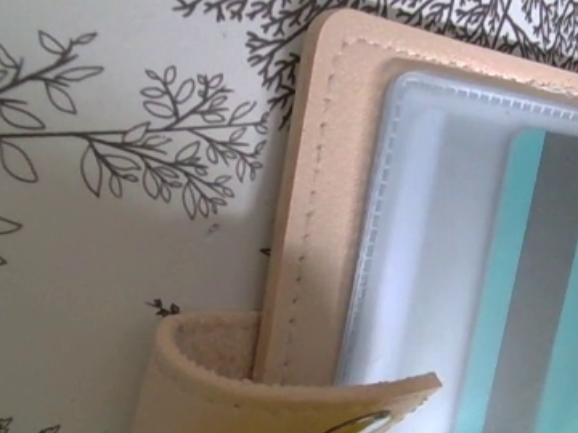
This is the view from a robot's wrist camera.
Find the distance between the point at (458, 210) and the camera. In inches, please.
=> The camera is 3.7 in from the point at (458, 210).
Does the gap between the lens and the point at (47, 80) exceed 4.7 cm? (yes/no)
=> Yes
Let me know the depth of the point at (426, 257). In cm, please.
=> About 9.3 cm.
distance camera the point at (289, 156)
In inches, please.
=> Its depth is about 3.3 in.
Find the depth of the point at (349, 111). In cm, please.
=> The depth is 8.3 cm.
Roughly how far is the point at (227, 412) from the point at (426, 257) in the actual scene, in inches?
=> Close to 1.5 in.
